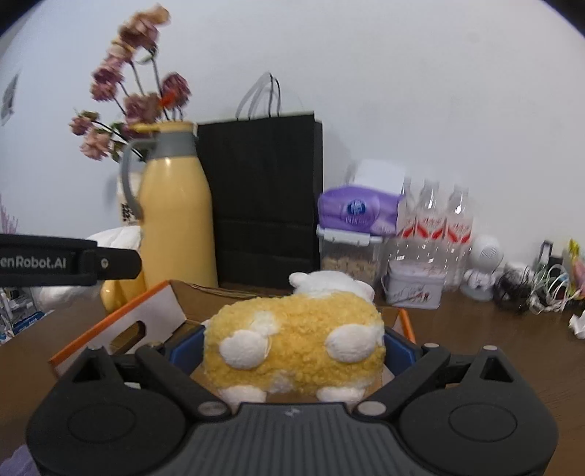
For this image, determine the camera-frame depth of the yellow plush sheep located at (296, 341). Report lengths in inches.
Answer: Looks like 4.4 inches.
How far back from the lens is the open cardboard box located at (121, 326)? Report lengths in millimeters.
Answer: About 274 millimeters from the camera.
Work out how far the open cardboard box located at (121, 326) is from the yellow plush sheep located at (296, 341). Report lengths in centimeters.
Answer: 26.8 centimeters or so.
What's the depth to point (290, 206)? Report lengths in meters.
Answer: Roughly 0.479 meters.
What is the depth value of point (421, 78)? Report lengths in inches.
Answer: The depth is 16.9 inches.
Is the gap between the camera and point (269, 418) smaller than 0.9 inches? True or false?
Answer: false
